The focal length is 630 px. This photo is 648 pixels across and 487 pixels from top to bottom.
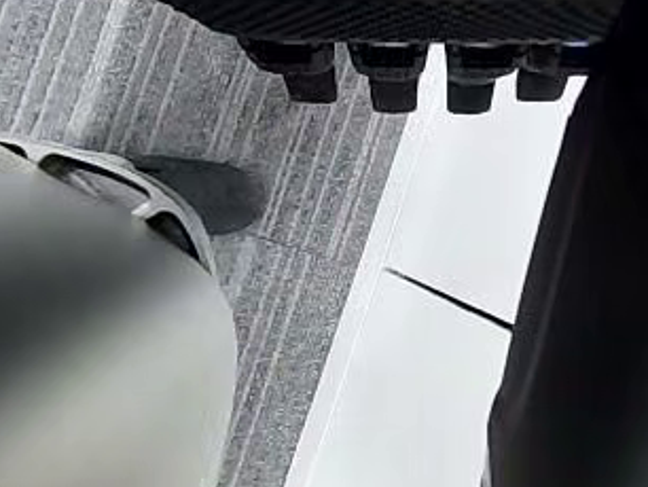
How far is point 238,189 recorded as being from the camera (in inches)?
24.70

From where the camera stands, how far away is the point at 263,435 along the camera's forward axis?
2.159ft

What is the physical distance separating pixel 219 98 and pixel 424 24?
1.857 ft

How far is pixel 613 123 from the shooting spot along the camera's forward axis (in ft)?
0.17

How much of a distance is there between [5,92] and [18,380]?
1.620 feet

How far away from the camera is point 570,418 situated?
55 mm

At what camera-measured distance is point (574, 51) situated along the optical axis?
81 millimetres

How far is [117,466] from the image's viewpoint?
0.18m

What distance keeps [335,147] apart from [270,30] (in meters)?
0.56

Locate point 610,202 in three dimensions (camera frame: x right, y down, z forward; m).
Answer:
(0.024, -0.003, 0.051)

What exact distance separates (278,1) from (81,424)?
0.14 meters

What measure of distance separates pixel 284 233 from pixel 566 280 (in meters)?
0.58

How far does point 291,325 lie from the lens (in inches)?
25.55

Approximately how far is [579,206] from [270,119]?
0.58 meters

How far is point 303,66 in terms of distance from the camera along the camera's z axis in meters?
0.12

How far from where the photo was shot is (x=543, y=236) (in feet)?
0.21

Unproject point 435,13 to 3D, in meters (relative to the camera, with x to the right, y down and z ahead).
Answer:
(0.012, -0.026, 0.068)

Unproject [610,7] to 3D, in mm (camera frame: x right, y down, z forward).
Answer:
(27, -23, 56)
